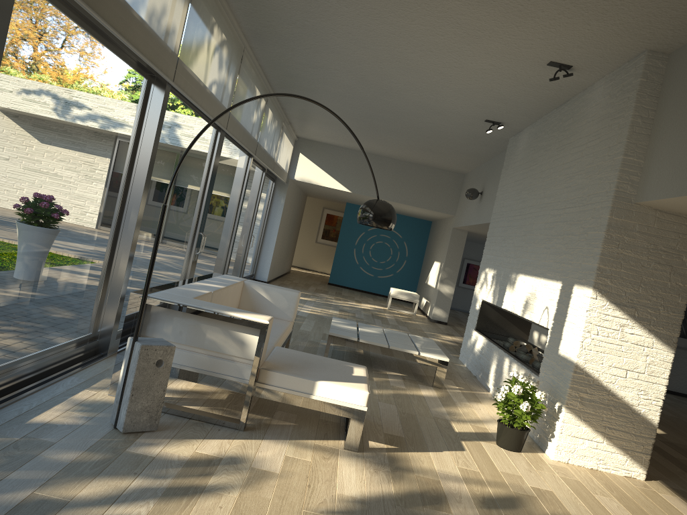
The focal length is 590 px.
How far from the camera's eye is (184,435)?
3.24m

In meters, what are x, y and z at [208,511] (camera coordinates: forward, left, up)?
(2.49, 0.56, -1.09)

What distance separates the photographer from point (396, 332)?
275 inches

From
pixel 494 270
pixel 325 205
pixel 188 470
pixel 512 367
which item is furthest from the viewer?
pixel 325 205

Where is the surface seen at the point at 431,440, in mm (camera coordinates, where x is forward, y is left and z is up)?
(4152, -611, -1329)

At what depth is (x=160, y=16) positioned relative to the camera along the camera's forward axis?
3.91 m

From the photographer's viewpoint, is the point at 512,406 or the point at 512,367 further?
the point at 512,367

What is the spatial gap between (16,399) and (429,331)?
25.9 ft

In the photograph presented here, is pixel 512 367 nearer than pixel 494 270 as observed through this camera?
Yes

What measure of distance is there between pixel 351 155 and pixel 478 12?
7768mm

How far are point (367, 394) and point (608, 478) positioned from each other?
198 centimetres

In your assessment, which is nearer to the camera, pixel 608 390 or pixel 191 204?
pixel 608 390

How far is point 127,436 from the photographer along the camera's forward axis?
3.06 m

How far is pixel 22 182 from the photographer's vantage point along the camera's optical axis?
3.05 metres

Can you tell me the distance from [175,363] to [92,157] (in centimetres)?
140

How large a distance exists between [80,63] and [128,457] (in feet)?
7.08

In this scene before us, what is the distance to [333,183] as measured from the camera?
12.0 metres

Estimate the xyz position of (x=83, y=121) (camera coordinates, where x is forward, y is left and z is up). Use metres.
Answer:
(3.54, 1.55, 0.77)

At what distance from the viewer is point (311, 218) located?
19.3 meters

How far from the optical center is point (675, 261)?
431cm

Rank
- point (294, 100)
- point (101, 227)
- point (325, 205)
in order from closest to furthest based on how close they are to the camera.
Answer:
1. point (101, 227)
2. point (294, 100)
3. point (325, 205)

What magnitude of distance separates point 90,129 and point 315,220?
15.7 m

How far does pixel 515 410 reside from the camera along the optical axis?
4.30 metres
